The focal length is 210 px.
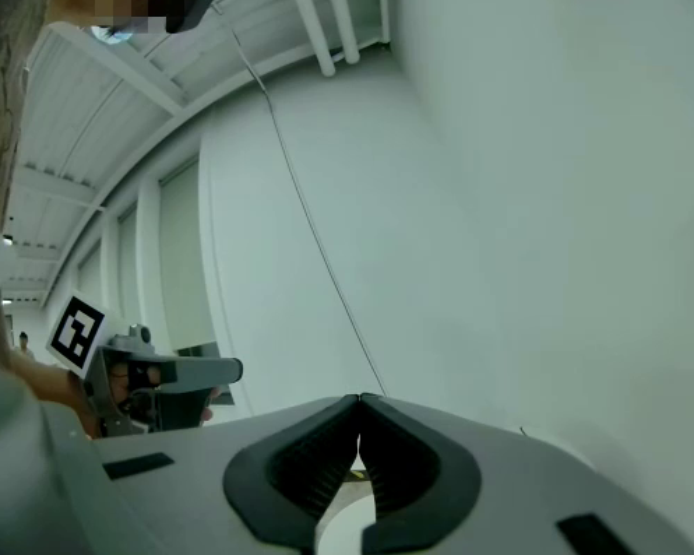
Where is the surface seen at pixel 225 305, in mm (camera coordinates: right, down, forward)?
(-762, 169, 1223)

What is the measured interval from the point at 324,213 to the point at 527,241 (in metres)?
0.948

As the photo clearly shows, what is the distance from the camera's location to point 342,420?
0.084 metres

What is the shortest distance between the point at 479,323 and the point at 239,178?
169.9cm

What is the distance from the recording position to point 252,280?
1191 mm

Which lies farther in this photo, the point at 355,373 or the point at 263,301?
the point at 263,301

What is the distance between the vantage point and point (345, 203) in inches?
43.66

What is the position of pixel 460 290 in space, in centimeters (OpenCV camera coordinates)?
(54.8, 5.9, 93.6)

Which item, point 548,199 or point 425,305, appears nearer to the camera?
point 548,199

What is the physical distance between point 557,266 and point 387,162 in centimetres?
96.4

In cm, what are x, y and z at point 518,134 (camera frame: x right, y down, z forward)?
(51.2, -44.3, 45.5)

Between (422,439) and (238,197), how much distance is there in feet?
5.082

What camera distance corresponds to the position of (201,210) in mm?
1353

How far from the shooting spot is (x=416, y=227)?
3.326 feet

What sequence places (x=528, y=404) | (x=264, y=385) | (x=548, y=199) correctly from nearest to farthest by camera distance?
(x=548, y=199)
(x=528, y=404)
(x=264, y=385)

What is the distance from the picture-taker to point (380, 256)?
1037 millimetres

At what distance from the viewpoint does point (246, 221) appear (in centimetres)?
124.3

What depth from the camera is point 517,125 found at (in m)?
0.443

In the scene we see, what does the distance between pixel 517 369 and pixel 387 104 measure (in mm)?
1707

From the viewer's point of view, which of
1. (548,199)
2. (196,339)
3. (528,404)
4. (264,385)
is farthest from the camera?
(196,339)

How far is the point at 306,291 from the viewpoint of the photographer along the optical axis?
110.5 centimetres

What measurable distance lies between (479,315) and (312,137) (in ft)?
4.658
